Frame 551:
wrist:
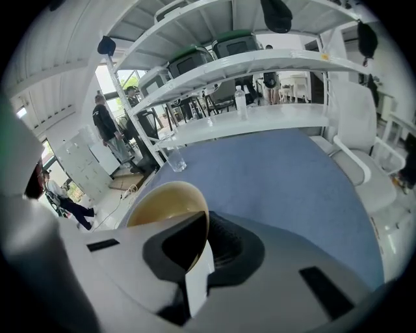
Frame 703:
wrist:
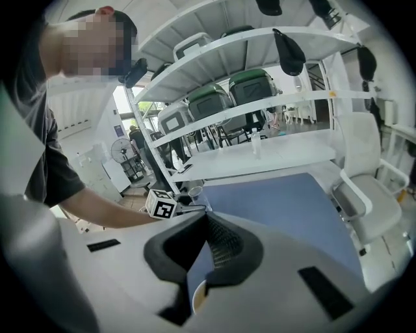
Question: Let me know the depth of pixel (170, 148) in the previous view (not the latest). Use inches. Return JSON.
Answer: {"answer_in": 12.3}

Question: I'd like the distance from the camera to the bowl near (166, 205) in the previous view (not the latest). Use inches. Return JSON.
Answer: {"answer_in": 5.7}

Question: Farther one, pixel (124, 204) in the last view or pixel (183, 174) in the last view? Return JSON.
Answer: {"answer": "pixel (124, 204) in the last view"}

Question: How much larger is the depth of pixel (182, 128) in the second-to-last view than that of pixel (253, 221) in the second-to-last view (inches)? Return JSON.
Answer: {"answer_in": 33.2}

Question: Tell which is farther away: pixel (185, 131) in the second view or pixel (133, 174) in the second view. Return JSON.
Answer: {"answer": "pixel (133, 174) in the second view"}

